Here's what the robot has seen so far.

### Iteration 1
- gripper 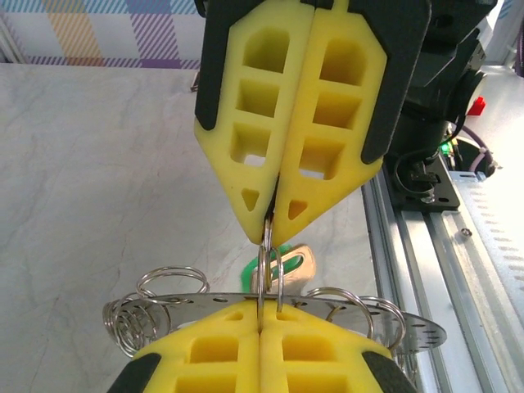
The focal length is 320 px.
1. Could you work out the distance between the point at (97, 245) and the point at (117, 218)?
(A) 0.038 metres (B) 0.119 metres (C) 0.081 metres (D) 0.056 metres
(A) 0.038 metres
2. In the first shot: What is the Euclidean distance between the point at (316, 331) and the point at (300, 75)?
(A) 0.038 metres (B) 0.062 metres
(B) 0.062 metres
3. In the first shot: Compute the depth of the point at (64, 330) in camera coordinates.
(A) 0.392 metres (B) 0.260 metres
(B) 0.260 metres

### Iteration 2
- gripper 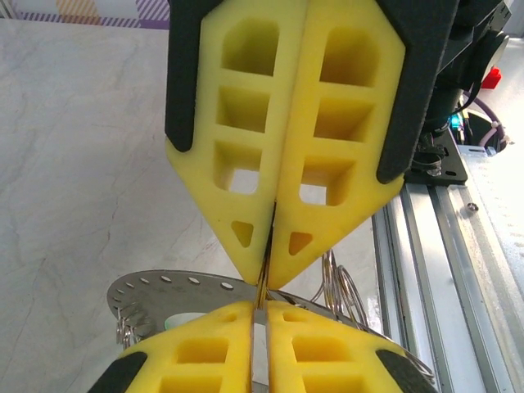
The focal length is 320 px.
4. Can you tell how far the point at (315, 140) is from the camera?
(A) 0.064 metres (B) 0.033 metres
(A) 0.064 metres
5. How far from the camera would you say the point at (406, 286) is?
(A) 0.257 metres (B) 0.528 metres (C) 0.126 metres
(A) 0.257 metres
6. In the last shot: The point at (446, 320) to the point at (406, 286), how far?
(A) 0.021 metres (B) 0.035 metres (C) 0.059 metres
(B) 0.035 metres
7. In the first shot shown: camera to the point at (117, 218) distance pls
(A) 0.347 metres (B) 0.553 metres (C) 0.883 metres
(A) 0.347 metres

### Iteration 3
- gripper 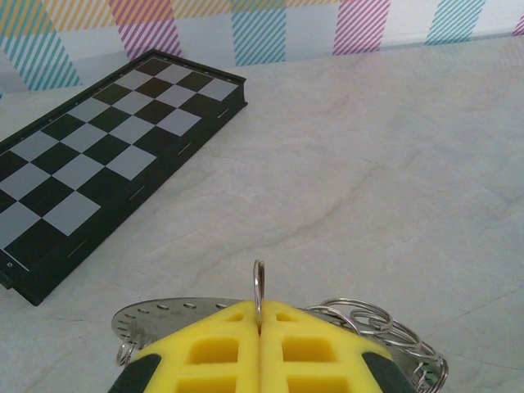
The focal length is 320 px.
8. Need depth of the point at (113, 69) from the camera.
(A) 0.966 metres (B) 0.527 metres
(B) 0.527 metres
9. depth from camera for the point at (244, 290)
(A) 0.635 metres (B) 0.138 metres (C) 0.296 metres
(C) 0.296 metres
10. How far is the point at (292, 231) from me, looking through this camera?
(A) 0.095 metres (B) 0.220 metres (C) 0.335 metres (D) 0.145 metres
(C) 0.335 metres
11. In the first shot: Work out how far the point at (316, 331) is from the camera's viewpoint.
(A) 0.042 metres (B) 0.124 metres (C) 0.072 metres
(C) 0.072 metres
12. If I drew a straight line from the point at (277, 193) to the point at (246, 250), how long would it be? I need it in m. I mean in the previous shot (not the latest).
0.015 metres
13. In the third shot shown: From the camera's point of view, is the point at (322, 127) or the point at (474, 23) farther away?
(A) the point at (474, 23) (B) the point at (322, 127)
(A) the point at (474, 23)
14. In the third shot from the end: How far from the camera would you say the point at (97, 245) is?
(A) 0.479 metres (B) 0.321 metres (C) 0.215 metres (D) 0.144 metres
(B) 0.321 metres
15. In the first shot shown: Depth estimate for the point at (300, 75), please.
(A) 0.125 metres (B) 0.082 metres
(B) 0.082 metres
